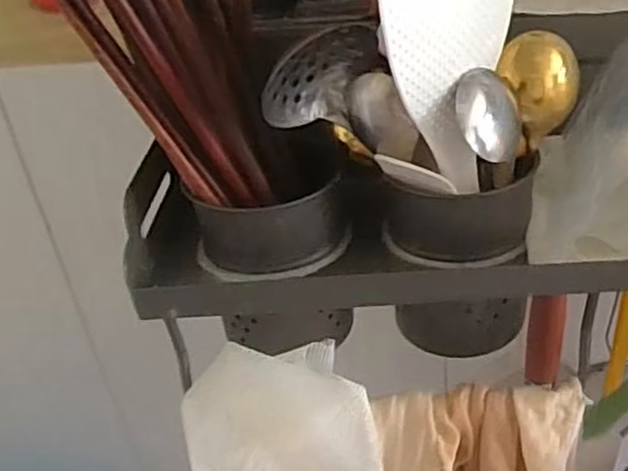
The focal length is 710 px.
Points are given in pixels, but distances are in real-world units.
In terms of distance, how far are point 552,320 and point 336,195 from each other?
0.638ft

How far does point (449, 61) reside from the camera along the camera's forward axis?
0.991 feet

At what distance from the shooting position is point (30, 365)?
2.143ft

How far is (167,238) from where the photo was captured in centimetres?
40.7

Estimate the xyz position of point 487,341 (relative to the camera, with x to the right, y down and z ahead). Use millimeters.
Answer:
(96, 59, 380)

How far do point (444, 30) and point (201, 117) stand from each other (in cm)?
11.7

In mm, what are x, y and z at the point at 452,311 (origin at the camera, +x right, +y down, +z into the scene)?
(74, 40, 365)

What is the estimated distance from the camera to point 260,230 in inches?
14.12

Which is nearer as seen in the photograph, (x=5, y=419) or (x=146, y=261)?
(x=146, y=261)

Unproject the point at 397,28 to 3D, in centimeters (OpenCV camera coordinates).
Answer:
(3.3, -8.0, 28.0)

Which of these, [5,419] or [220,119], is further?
[5,419]

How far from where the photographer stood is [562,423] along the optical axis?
0.35 meters

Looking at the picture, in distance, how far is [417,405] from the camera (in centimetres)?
35.4

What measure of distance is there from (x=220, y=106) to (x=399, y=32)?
104mm

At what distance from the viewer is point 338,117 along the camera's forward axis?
0.34 m

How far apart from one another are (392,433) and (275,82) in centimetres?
18.2

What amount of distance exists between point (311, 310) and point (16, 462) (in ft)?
1.30

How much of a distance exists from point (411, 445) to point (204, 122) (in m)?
0.19

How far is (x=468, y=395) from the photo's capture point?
0.35 metres

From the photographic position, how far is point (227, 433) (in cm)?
35.8
